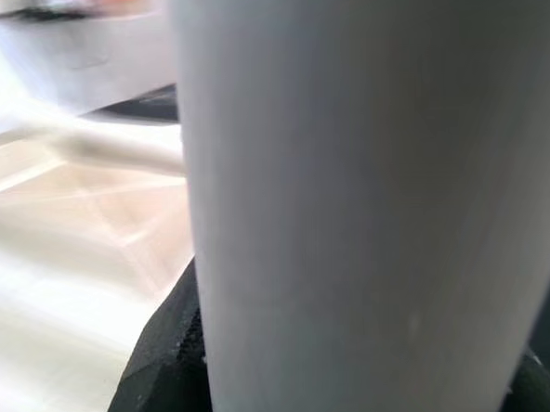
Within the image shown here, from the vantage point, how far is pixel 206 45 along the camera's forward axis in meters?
0.044

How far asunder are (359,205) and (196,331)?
0.036 metres

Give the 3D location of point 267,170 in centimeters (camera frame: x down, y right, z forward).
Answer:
(-0.4, -0.1, 4.6)

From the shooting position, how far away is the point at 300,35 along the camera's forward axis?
0.127 ft

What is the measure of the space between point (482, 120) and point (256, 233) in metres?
0.030

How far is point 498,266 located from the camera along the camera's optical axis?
48 mm

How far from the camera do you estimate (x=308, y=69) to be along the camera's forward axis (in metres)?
0.040

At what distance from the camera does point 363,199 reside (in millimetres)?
44

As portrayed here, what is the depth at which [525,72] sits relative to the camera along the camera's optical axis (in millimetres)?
38

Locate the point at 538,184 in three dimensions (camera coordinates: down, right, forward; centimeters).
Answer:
(-0.3, 3.2, 4.4)

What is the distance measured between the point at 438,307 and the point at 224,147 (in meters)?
0.035

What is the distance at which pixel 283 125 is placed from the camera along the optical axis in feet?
0.141

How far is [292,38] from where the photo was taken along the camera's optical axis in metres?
0.039
